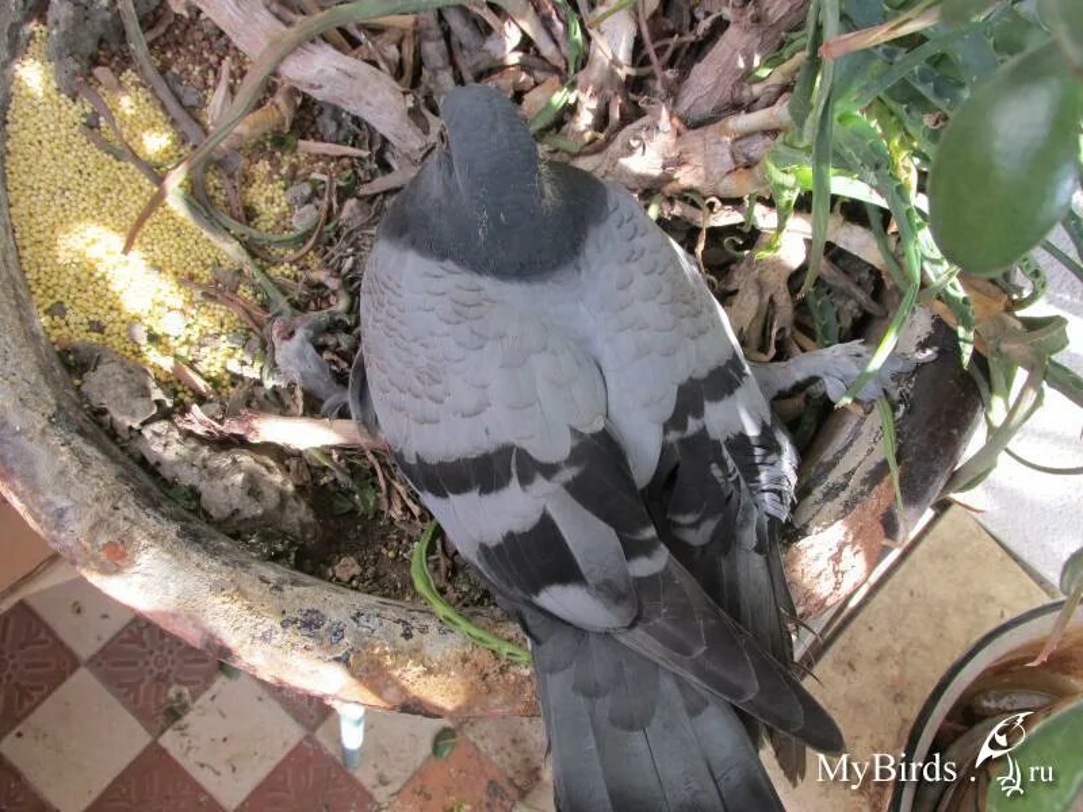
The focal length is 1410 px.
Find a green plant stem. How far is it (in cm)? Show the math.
Location: (450, 611)
Opposite edges: (413, 554), (520, 665)
Apparent span = √((520 - 413)² + (665 - 554)²) = 154 px
Actual span ≈ 5.1 cm
Depth = focal length × actual span / apparent span = 1410 × 5.1 / 154 = 46.7 cm
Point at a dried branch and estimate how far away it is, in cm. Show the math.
Location: (279, 431)
Opposite edges: (176, 420), (385, 444)
Apparent span = √((385 - 176)² + (444 - 420)²) = 210 px
Actual span ≈ 7.6 cm
Depth = focal length × actual span / apparent span = 1410 × 7.6 / 210 = 51.0 cm
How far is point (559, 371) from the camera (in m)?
0.457
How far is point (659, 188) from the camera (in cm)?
52.1
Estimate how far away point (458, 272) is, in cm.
47.5
